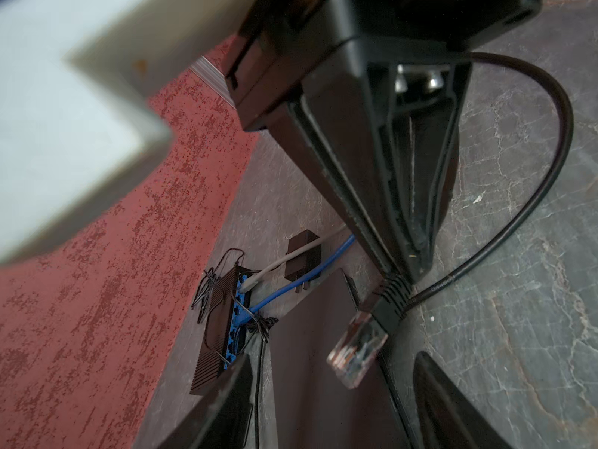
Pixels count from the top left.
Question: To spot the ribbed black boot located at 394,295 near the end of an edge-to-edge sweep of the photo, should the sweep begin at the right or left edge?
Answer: Left.

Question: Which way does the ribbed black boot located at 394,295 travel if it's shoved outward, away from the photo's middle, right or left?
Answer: Right.

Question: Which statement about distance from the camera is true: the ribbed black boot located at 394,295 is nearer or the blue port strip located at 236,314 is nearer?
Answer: The ribbed black boot is nearer.

